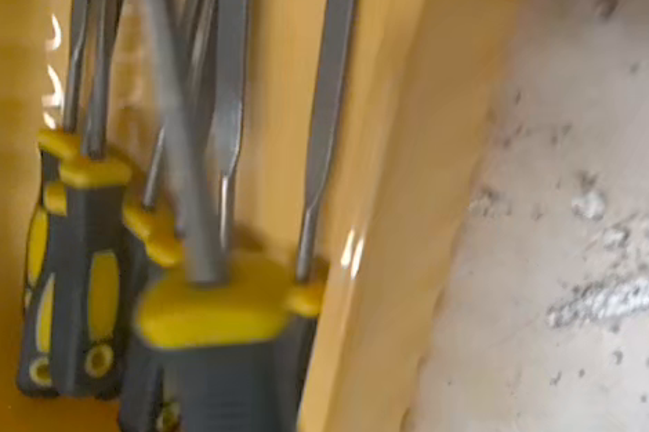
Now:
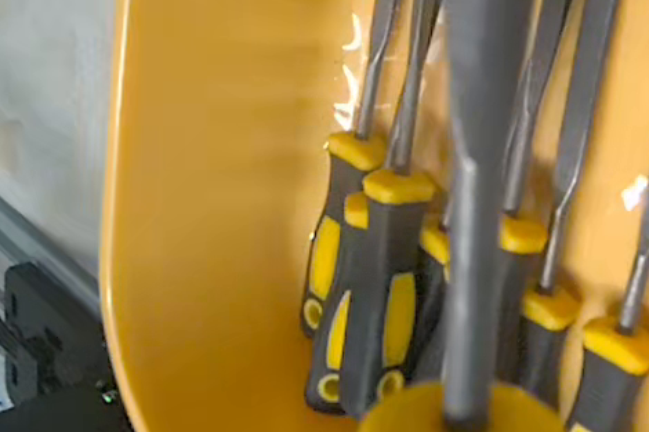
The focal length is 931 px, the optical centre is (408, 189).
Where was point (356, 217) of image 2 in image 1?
[56, 203]
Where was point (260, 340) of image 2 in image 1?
out of view
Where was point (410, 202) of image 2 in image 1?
[107, 185]
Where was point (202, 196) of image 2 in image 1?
out of view
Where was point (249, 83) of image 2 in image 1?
out of view
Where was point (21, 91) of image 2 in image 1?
out of view
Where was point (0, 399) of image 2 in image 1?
out of view
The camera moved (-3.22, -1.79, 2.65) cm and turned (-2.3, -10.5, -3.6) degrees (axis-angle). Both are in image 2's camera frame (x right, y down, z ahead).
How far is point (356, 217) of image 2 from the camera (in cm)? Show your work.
Match in image 1: (56, 203)
Lens distortion: small
Corrected for the turn = (56, 203) rotated by (2.3, 10.5, 3.6) degrees = (241, 150)
Shift in x = 241 - 356 = -115 px
Pixels from centre = 241 - 408 = -167 px
Depth = (focal length × move right - pixels from centre × move ahead) / shift = (931 × (-3.22) - (-167) × 2.65) / (-115) = (-2997.82 - (-442.55)) / (-115) = -2555.27 / (-115) = 22.2 cm
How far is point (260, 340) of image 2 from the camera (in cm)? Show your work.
Match in image 1: out of view, so can't triangulate
Depth by eye ≈ 25.5 cm
